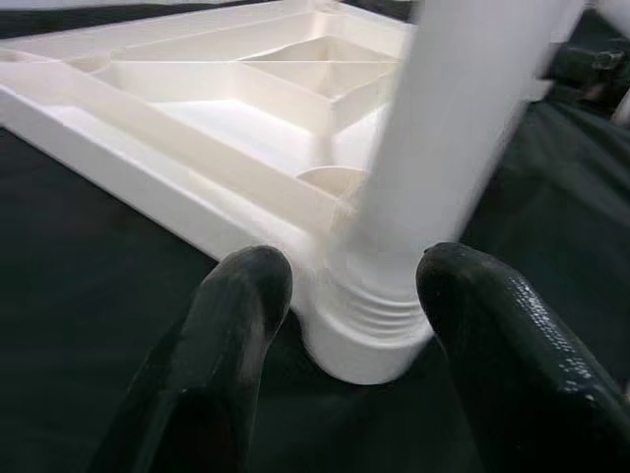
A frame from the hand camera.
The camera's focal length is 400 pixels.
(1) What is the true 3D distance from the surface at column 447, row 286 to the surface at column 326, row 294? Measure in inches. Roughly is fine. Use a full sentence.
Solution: The surface at column 447, row 286 and the surface at column 326, row 294 sit about 3 in from each other.
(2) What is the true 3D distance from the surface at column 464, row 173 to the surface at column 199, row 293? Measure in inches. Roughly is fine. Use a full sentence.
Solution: The surface at column 464, row 173 and the surface at column 199, row 293 sit about 3 in from each other.
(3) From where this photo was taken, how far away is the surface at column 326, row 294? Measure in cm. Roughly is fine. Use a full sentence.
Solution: Relative to the camera, the surface at column 326, row 294 sits at a depth of 15 cm.
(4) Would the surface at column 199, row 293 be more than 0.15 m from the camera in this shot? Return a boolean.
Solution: false
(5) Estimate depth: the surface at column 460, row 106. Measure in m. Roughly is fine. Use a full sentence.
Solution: The surface at column 460, row 106 sits 0.11 m from the camera.
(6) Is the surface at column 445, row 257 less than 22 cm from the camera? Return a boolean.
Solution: true
